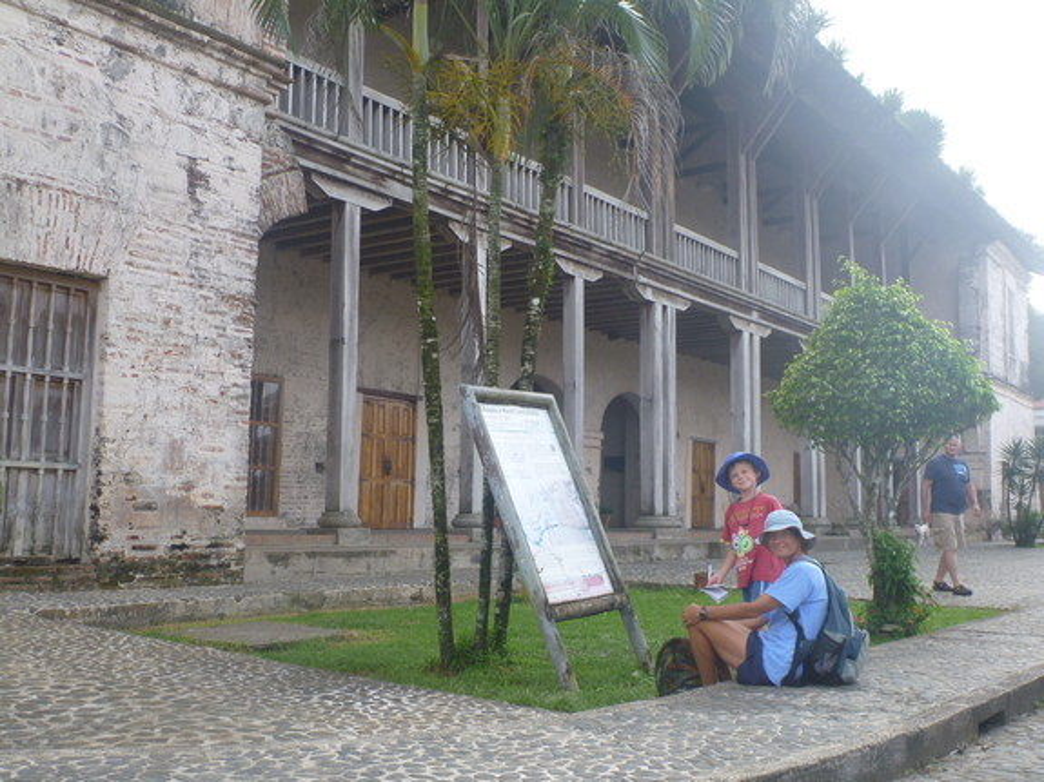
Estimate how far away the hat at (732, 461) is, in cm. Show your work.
Opposite edges: (716, 473), (770, 473)
True span ≈ 29.8 cm
Span in the image = 770 - 716 = 54 px
Focal length ≈ 1080 px
Distance from the camera = focal length * true span / span in the image = 1080 * 29.8 / 54 = 596.0 cm
